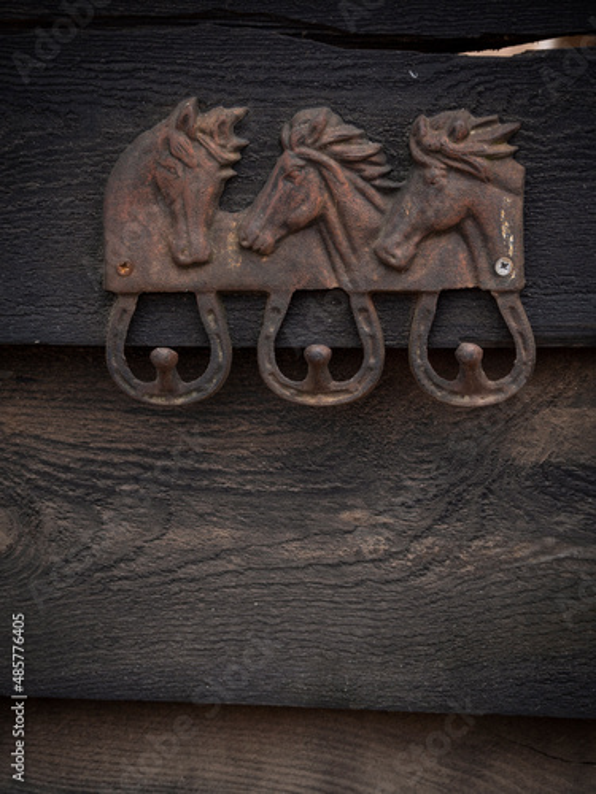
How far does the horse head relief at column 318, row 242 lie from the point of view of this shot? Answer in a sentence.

The depth of the horse head relief at column 318, row 242 is 62.0 centimeters.

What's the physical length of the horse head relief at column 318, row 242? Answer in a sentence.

Along its longest axis, the horse head relief at column 318, row 242 measures 21.5 centimeters.

